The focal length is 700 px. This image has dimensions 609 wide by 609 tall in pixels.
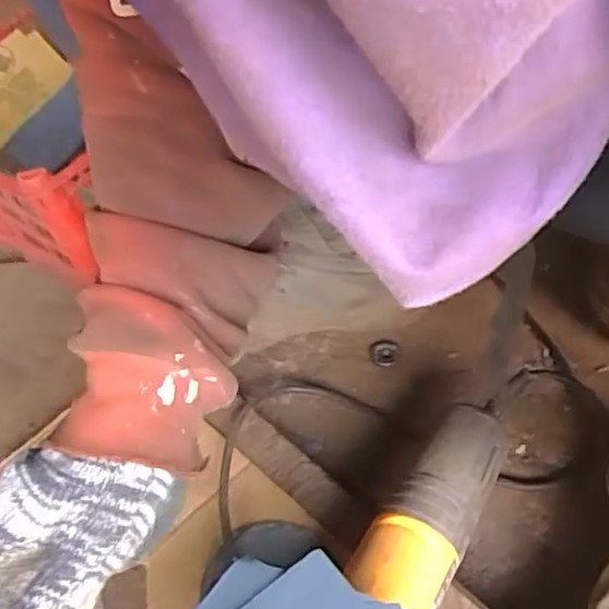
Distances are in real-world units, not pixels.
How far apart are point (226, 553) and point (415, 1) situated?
16.35 inches

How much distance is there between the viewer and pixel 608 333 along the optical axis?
1.953 feet

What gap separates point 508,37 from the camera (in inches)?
4.95

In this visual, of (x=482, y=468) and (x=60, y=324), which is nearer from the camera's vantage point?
(x=482, y=468)

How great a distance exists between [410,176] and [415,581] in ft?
0.920

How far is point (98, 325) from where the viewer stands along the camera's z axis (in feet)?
1.134

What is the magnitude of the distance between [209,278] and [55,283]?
364 millimetres

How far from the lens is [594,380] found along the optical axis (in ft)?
1.845

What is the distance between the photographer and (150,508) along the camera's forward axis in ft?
1.094

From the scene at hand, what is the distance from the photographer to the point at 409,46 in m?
0.138

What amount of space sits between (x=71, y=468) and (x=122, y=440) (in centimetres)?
2.5

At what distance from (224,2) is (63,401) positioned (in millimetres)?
532

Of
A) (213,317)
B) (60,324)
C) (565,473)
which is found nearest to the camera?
(213,317)

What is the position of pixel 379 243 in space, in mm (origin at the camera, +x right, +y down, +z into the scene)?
(21, -16, 184)

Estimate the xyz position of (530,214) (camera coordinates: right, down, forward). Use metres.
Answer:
(0.060, -0.023, 0.179)

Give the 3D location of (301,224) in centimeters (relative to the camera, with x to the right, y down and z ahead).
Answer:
(0.1, -5.9, 53.7)

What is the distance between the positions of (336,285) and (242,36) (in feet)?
1.405

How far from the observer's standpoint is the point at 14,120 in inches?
35.18

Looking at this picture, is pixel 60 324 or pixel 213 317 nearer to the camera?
pixel 213 317

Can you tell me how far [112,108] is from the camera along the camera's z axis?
1.217ft

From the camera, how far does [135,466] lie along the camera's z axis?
332mm

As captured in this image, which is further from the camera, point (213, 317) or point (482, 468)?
point (482, 468)

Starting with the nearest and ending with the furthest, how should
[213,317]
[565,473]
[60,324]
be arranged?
[213,317] < [565,473] < [60,324]
